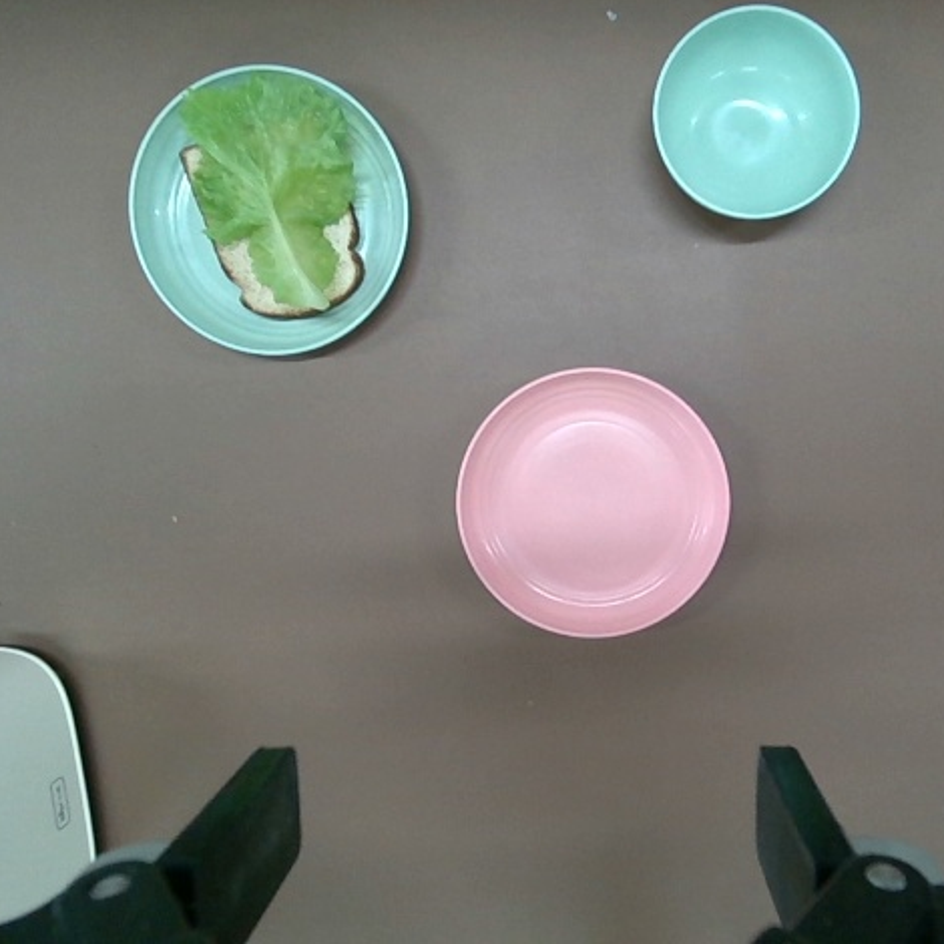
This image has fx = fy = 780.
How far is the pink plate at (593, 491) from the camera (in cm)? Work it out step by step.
Actual size ≈ 19.7 cm
Edges: (456, 504), (728, 504)
Apparent size = 728 - 456 = 272 px
Distance from the camera = focal length × actual size / apparent size = 780 × 19.7 / 272 = 56.5 cm
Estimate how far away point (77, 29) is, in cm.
55.8
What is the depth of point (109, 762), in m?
0.620
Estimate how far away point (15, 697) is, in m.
0.598
